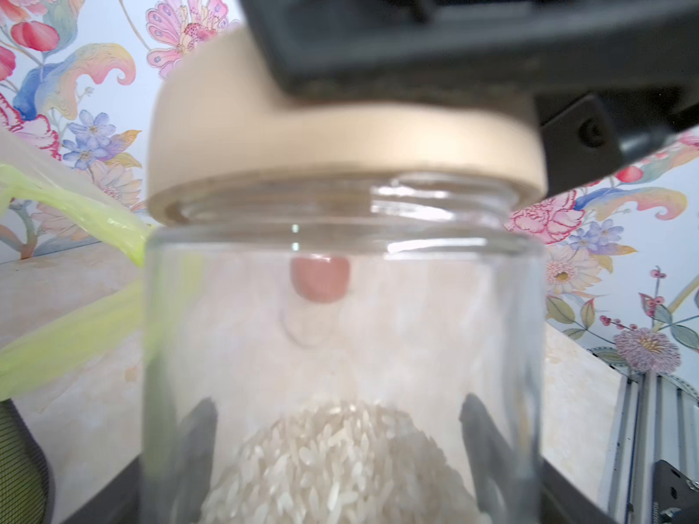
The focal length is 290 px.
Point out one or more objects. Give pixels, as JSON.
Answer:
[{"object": "moldy rice", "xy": [333, 467]}]

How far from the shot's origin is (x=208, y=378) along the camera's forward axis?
60mm

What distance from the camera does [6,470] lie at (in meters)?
0.198

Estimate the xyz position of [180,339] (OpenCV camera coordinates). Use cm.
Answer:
(-3.6, 1.6, 6.2)

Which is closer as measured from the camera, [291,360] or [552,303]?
[291,360]

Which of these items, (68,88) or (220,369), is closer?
(220,369)

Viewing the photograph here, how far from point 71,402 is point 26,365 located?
0.245 meters

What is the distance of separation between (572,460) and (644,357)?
336 millimetres

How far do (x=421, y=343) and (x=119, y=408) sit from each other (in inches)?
15.05

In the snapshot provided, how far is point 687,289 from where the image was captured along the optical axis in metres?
0.521

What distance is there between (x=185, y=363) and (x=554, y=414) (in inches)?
21.65

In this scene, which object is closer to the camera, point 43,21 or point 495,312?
point 495,312

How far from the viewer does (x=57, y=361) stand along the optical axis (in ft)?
0.452

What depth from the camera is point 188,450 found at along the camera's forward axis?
75mm

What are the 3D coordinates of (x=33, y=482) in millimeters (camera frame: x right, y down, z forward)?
(-244, 159, 222)

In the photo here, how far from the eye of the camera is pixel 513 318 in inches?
2.67

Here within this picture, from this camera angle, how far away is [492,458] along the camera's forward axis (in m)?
0.081

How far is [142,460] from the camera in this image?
0.068 meters
